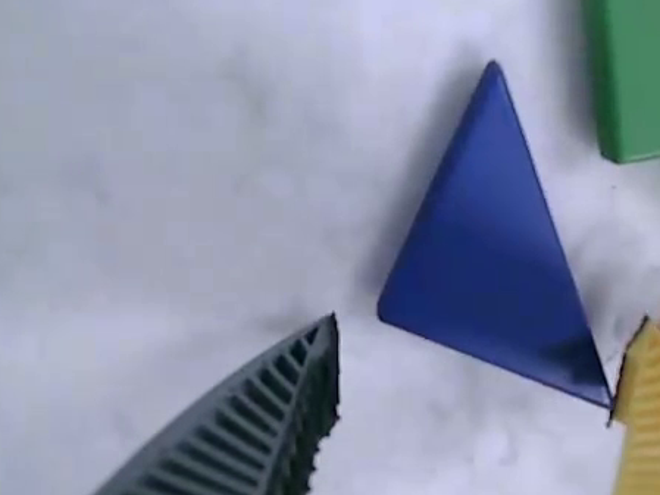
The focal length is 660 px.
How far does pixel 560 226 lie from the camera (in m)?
0.12

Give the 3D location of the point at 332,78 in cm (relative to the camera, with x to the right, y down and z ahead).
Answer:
(0.0, -2.9, 11.3)

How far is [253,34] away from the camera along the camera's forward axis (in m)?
0.11

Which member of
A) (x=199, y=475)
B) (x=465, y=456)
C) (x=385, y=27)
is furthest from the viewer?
(x=465, y=456)

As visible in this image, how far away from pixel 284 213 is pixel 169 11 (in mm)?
39

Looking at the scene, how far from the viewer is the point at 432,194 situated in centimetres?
11.3

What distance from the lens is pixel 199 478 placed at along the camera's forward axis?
9.0 cm

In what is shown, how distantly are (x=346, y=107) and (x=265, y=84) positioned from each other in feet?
0.05

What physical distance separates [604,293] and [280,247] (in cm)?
6.1

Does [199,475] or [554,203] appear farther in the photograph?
[554,203]

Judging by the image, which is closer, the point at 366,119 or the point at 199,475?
the point at 199,475

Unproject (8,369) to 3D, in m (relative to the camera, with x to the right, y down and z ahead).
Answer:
(-0.061, 0.023, 0.133)

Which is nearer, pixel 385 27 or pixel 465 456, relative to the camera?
pixel 385 27

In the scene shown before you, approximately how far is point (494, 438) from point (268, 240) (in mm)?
60

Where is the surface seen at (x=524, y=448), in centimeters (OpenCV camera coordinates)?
(3.9, 4.0, 13.2)

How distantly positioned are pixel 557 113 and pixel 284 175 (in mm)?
49

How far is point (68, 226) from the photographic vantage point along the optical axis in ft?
0.41

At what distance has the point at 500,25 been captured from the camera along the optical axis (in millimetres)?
109

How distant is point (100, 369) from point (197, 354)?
1.9 centimetres

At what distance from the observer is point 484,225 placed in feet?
0.36

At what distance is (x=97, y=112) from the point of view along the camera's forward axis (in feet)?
0.38

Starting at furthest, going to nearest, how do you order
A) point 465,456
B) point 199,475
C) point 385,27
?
point 465,456
point 385,27
point 199,475

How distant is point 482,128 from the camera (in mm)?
107
